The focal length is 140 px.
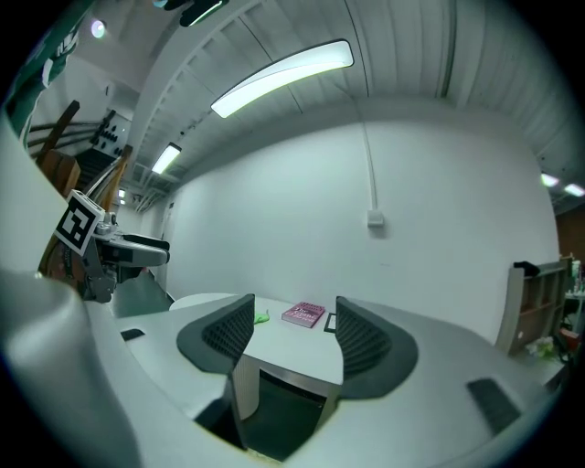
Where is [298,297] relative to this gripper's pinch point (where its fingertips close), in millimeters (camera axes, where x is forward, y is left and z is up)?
(724, -41, -364)

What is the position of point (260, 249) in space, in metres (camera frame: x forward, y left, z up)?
(1.033, 0.245, -0.136)

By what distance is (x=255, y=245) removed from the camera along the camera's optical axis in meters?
1.067

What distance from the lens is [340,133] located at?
3.042 feet

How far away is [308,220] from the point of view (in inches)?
35.66

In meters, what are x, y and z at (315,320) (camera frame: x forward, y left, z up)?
(0.602, -0.110, -0.430)

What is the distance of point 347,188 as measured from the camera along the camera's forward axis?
0.826 metres

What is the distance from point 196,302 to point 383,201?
3.979ft

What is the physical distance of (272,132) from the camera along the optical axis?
50.83 inches

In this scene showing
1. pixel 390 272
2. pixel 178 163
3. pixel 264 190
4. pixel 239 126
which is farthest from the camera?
pixel 178 163

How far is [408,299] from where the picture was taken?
1.823 feet

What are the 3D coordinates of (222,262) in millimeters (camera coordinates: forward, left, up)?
(1215, 670, -292)

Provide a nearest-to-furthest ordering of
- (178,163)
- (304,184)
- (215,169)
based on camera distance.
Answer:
1. (304,184)
2. (215,169)
3. (178,163)

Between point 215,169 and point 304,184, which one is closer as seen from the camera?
point 304,184

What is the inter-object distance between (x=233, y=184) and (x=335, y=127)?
1.140 meters

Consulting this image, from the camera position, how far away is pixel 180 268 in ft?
5.418

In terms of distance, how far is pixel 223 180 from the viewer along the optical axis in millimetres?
1503

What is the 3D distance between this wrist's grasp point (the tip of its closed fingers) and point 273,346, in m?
0.476

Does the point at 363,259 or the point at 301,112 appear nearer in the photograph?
the point at 363,259

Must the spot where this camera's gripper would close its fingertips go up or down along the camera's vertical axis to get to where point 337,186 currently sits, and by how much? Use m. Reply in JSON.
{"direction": "up", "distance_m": 0.357}

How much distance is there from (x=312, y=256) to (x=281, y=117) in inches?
59.61

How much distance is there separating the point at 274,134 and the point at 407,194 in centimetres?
132.3

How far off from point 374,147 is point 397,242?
65.8cm

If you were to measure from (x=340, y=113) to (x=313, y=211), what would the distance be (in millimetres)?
955

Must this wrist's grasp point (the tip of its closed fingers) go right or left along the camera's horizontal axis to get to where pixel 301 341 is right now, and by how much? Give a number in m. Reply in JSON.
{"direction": "right", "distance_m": 0.039}

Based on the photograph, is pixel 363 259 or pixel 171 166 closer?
pixel 363 259

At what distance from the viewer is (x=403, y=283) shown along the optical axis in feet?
1.921
